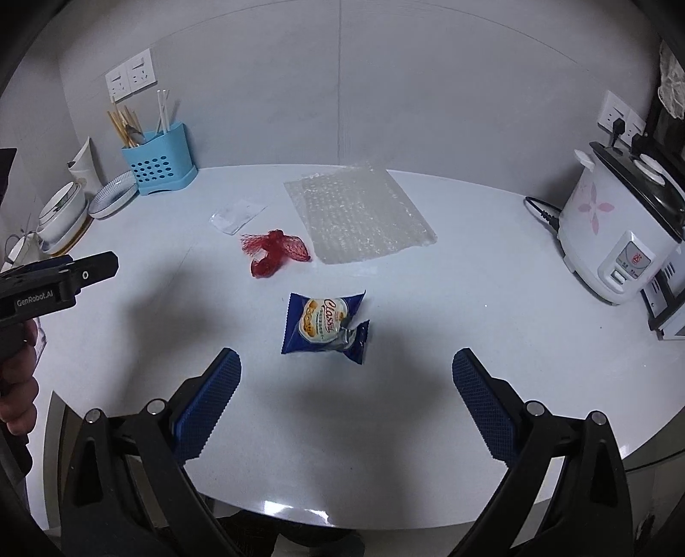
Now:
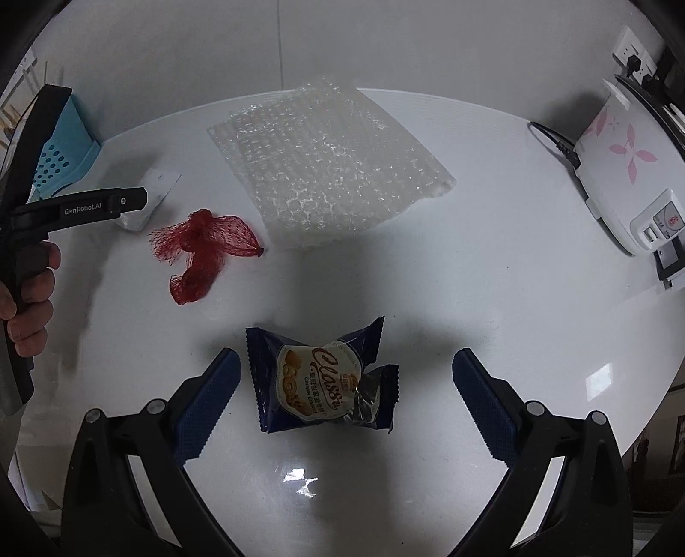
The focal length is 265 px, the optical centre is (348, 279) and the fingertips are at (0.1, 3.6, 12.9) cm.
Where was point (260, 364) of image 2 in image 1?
[293, 316]
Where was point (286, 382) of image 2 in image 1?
[306, 316]
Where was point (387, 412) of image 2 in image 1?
[358, 346]
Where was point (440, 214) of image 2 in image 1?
[422, 255]
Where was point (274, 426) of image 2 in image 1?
[290, 348]
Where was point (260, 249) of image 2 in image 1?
[309, 257]
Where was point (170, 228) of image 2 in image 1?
[255, 236]
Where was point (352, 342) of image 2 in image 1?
[345, 300]
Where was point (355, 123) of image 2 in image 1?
[379, 194]
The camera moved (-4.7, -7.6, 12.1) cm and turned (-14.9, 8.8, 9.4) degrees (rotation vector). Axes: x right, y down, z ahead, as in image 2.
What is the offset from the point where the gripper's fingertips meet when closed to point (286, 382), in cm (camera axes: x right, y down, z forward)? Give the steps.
Same point in image 1: (306, 316)
Lens distortion: small
Without the rotation = (306, 316) rotated by (14.9, -8.8, -9.4) degrees = (264, 257)
Disparity in y = 257 − 382 = -125 px
Pixels from centre = 257 − 279 = -22 px
Depth = (focal length × move down − pixels from centre × move ahead) / disparity = (265 × (-7.6) − (-22) × 12.1) / (-125) = (-2014 − (-266.2)) / (-125) = -1747.8 / (-125) = 14.0 cm
Right of the camera ≈ -3.5 cm
Down from the camera ≈ 5.8 cm
From the fingertips = (right, down, depth) − fingertips = (-3.5, 5.8, 14.0) − (0.1, 3.6, 12.9) = (-3.6, 2.2, 1.1) cm
Between the fingers? no
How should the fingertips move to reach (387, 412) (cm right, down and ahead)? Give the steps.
Same point in image 1: (358, 346)
Lens distortion: too large to triangulate
Depth by eye ≈ 13.6 cm
Right of the camera ≈ 2.2 cm
Down from the camera ≈ 7.6 cm
From the fingertips = (right, down, depth) − fingertips = (2.2, 7.6, 13.6) − (0.1, 3.6, 12.9) = (2.1, 4.0, 0.7) cm
Between the fingers? no
